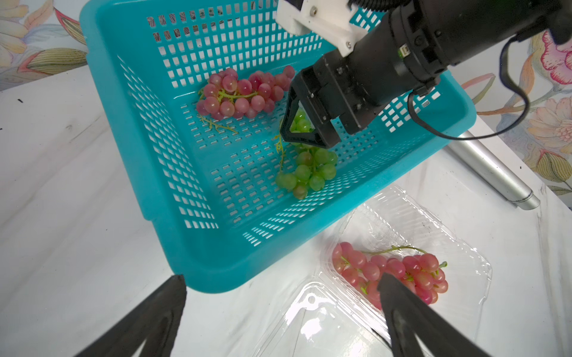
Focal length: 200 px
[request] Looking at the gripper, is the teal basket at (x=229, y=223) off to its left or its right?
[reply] Left.
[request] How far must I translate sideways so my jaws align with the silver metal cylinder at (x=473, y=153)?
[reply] Right: 30.7 centimeters.
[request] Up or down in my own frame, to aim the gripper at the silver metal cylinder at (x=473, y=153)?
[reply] Down.
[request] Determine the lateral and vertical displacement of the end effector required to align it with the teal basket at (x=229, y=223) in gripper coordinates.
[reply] Left: 6.2 centimeters; down: 6.5 centimeters.
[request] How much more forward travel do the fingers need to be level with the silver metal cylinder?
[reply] About 23.9 centimeters.
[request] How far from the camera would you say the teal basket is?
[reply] About 23.2 centimeters.
